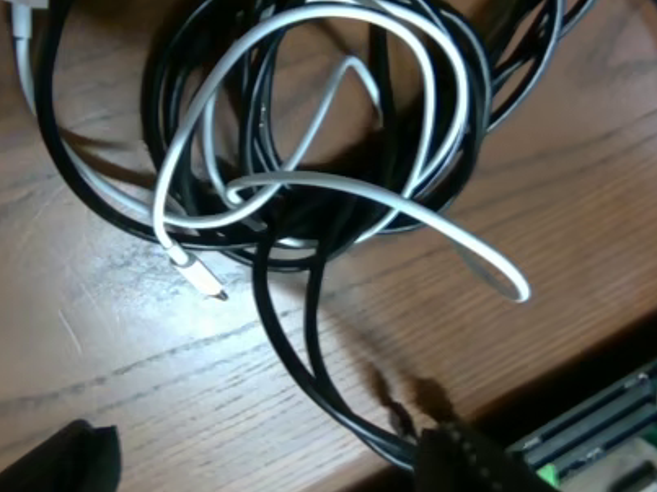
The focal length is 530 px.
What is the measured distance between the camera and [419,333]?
0.245 meters

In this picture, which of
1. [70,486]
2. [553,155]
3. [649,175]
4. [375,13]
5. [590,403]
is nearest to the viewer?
[70,486]

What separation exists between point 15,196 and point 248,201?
0.070m

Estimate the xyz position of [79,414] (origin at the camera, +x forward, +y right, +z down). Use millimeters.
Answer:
(186, -93, 63)

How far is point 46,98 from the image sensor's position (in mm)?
133

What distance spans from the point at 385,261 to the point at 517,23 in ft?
0.322

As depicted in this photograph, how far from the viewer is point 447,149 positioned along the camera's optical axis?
18.8 cm

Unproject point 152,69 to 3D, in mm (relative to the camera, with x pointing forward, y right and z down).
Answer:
(152, -52, -52)

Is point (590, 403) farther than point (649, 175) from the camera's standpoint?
Yes

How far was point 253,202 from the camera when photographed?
0.535 ft

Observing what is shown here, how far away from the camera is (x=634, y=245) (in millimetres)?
284

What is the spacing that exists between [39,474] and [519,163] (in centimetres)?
21.1

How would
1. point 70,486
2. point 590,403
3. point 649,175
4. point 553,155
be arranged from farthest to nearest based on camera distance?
1. point 590,403
2. point 649,175
3. point 553,155
4. point 70,486

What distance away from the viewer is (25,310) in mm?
162

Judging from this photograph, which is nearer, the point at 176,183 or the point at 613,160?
the point at 176,183

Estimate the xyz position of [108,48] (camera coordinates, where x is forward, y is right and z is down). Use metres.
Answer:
(0.145, -0.062, -0.056)

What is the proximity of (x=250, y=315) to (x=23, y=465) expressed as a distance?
133 millimetres

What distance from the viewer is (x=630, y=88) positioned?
0.240 metres

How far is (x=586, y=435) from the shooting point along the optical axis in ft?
0.993

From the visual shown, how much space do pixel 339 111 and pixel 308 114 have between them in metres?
0.012

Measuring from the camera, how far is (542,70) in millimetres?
203

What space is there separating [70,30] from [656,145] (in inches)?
9.92
